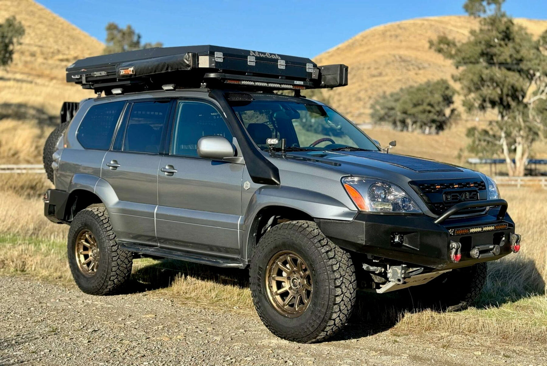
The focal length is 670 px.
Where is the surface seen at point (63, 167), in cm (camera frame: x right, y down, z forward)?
(-239, -18, 763)

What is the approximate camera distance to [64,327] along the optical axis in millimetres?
5797

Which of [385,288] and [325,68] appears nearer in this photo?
[385,288]

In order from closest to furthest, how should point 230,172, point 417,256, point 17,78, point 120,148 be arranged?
1. point 417,256
2. point 230,172
3. point 120,148
4. point 17,78

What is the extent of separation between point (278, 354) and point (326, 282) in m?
0.65

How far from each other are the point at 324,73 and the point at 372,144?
1.13 meters

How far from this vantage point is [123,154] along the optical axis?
6.89 metres

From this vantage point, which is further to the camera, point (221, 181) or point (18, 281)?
point (18, 281)

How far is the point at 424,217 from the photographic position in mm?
4961

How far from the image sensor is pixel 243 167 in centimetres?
574

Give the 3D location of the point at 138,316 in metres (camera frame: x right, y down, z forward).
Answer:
(-1.25, 1.23, 6.21)

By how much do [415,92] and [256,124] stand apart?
6778 cm

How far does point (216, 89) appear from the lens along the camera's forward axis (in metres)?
6.28

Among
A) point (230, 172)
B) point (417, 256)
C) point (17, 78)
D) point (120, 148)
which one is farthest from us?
point (17, 78)

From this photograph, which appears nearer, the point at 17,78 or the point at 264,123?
the point at 264,123

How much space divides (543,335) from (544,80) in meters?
42.4

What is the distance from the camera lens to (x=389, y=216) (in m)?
4.96

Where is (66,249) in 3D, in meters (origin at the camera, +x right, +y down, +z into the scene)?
(-2.94, 0.94, 9.52)

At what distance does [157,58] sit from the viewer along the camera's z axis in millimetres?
6621

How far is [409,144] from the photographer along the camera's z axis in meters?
63.1

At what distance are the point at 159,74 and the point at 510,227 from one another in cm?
360

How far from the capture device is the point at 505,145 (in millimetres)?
45781

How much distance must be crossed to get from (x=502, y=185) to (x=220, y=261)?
31.5 metres
